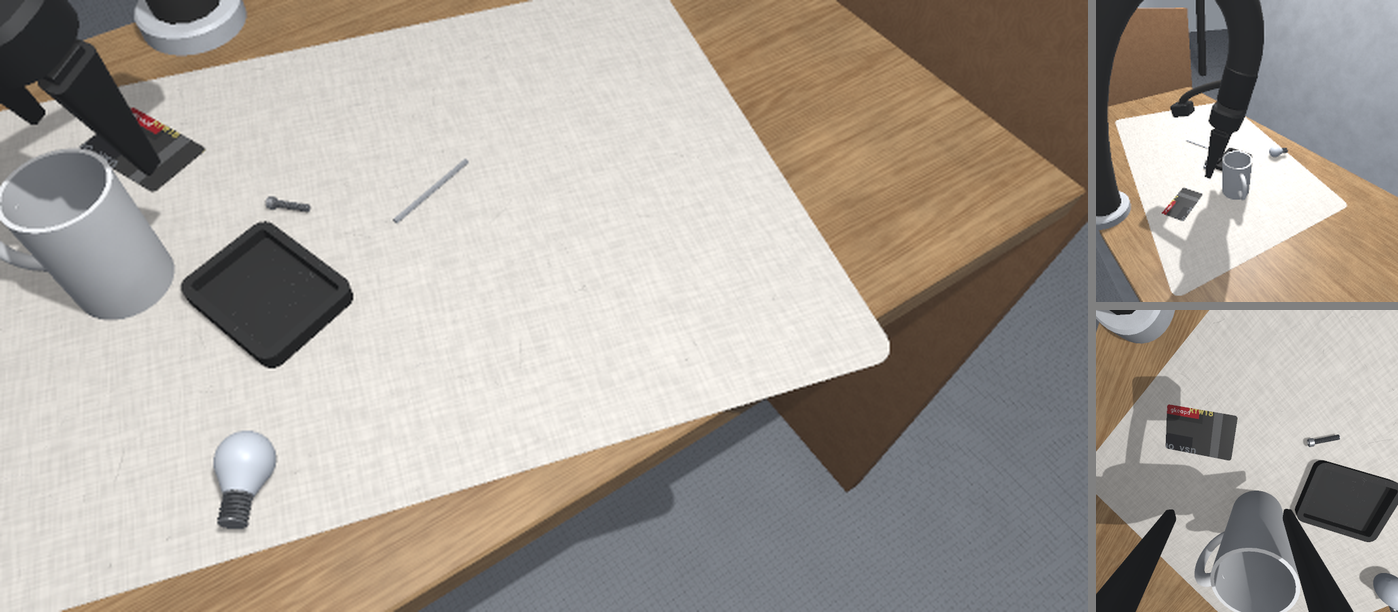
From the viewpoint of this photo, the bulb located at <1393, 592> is 0.182 metres away.
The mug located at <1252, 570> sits 0.159 metres from the camera.
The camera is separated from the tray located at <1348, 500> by 0.186 metres.
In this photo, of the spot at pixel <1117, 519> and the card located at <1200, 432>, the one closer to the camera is the card located at <1200, 432>.
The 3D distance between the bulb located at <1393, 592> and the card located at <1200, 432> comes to 0.288 metres.
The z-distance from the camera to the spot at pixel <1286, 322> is 0.152 metres.
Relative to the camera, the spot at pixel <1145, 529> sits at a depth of 0.228 metres.
